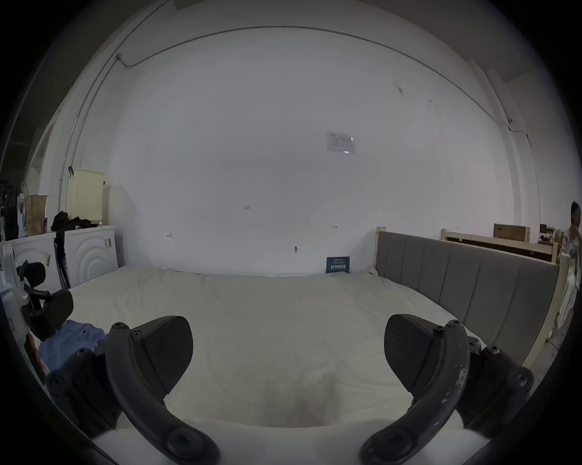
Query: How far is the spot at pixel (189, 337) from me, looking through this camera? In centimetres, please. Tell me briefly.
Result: The depth is 8 cm.
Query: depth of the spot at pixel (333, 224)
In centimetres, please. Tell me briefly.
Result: It's roughly 119 cm from the lens.
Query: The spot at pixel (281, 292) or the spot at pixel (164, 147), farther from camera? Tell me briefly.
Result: I think the spot at pixel (164, 147).
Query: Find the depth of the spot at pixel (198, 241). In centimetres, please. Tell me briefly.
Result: Around 114 cm.
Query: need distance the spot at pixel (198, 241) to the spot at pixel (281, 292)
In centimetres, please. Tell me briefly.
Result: That's roughly 73 cm.
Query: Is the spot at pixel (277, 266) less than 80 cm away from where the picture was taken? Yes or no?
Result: No
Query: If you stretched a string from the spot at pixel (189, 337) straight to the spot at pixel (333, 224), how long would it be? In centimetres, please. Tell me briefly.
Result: They're about 117 cm apart.
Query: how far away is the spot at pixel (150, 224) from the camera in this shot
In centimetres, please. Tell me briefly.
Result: 111 cm from the camera.
